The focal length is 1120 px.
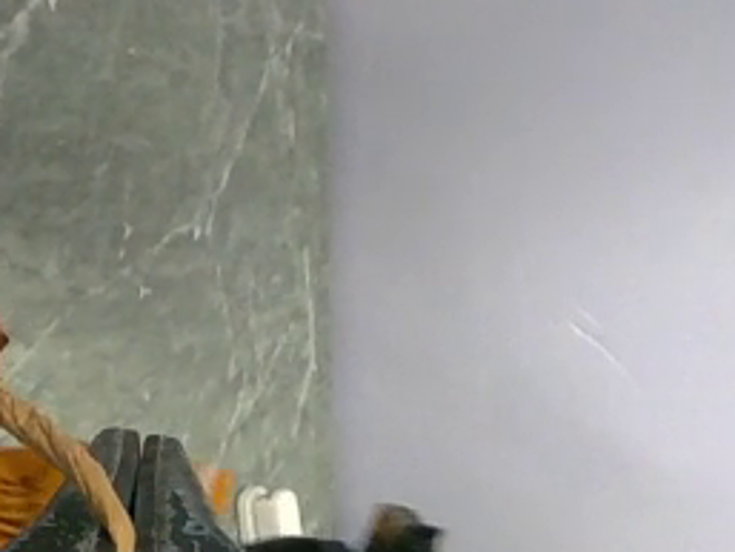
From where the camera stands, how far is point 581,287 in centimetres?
90.7

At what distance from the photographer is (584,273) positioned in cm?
90.6

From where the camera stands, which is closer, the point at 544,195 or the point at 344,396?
the point at 544,195

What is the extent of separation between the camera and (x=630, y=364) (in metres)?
0.89

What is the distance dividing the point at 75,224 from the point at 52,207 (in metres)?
0.02

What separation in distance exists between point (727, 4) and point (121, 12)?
1.450 feet

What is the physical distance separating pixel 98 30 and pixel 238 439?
310 mm

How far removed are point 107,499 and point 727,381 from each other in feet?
2.64

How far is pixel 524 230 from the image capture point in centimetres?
92.5

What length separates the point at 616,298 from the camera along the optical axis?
89.5 centimetres

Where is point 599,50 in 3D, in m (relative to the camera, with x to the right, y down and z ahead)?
(0.173, -0.172, 0.898)

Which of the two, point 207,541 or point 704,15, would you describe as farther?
point 704,15

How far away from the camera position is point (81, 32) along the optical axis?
0.66m

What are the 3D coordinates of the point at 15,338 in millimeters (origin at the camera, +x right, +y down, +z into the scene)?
(-195, 35, 602)

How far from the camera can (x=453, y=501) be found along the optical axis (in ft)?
3.14

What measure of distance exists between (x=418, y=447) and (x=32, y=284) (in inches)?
17.47

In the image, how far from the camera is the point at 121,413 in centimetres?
68.7

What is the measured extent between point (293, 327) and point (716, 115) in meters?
0.35

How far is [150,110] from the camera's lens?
72.3 centimetres

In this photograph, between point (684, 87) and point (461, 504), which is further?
point (461, 504)

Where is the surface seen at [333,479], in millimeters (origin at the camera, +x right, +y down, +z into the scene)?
(-31, 172, 950)

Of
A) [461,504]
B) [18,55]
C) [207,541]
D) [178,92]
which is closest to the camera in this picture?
[207,541]

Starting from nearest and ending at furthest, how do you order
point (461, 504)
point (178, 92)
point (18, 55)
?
1. point (18, 55)
2. point (178, 92)
3. point (461, 504)
